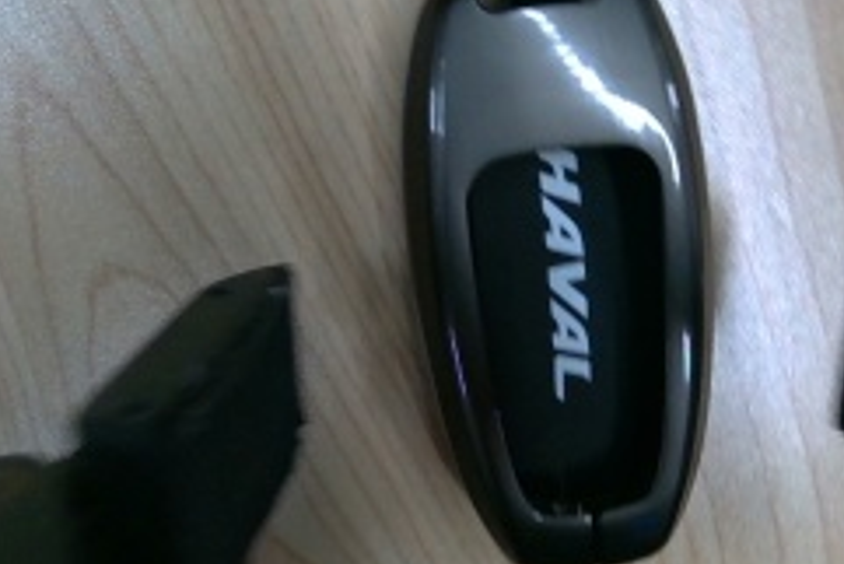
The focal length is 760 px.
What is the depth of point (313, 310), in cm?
11.8
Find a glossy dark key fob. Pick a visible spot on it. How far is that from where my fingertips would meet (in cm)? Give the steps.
Where the fingertips would meet: at (563, 310), depth ≈ 11.2 cm
Glossy dark key fob: at (551, 141), depth ≈ 10.3 cm
Ahead = object depth − fingertip depth = 10.3 − 11.2 = -0.9 cm
Right of the fingertips ≈ -0.2 cm
Down from the fingertips ≈ -2.3 cm
Straight-line distance = √(ahead² + right² + down²) = √((-0.9)² + (-0.2)² + (-2.3)²) = 2.5 cm
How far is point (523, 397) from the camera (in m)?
0.11
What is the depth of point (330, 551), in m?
0.13
